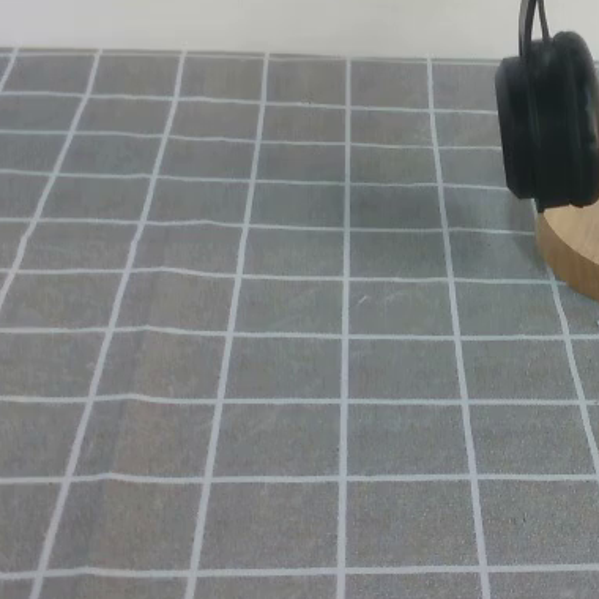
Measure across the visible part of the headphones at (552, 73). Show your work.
Actual size ~ 3.9 cm
Endpoints: (495, 80), (594, 69)
Size in pixels = sqrt((594 - 495)**2 + (80 - 69)**2) = 100 px
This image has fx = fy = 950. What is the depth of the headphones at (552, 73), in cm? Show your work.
Distance from the camera = focal length * actual size / size in pixels = 950 * 3.9 / 100 = 37.0 cm
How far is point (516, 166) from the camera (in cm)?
37.8
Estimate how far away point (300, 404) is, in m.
0.375
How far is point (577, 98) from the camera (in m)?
0.363
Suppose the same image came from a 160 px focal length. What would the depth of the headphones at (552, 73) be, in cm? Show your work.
Distance from the camera = focal length * actual size / size in pixels = 160 * 3.9 / 100 = 6.2 cm
